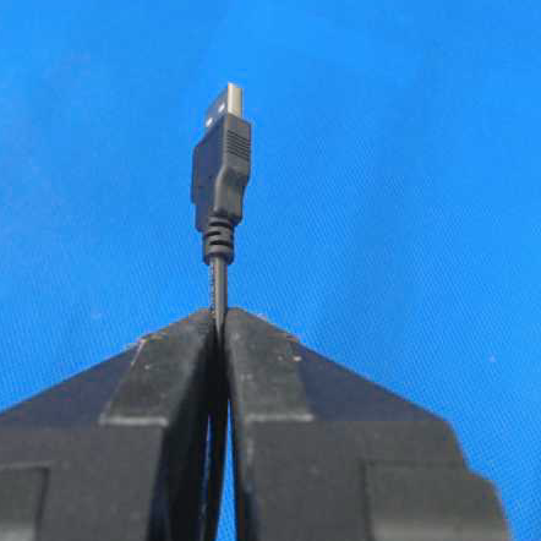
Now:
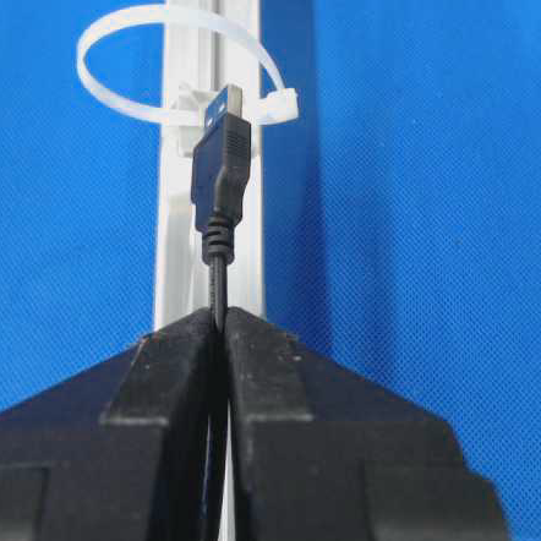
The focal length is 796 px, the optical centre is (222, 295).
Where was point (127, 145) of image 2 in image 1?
[535, 478]
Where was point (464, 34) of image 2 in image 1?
out of view
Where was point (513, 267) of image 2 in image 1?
out of view
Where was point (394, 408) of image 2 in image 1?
on the gripper
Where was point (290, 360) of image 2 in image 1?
on the gripper
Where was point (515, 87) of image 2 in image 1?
out of view
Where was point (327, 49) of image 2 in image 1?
out of view
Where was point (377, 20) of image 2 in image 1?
out of view
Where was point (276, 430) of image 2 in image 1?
on the gripper
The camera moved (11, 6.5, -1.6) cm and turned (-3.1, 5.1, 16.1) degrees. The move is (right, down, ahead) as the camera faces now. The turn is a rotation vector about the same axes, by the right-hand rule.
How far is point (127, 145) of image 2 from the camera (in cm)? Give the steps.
Match in image 1: (535, 478)
Lens distortion: small
With the camera's turn undone = (535, 478) rotated by (3.1, -5.1, -16.1) degrees = (485, 348)
Disparity in x = 485 − 127 = 358 px
Pixels from centre = 485 − 222 = 263 px
Depth = (focal length × move right − pixels from centre × move ahead) / disparity = (796 × 11 − 263 × (-1.6)) / 358 = (8756 − (-420.8)) / 358 = 9176.8 / 358 = 25.6 cm
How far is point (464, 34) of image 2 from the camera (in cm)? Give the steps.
Match in image 1: out of view, so can't triangulate
Estimated depth ≈ 28.1 cm
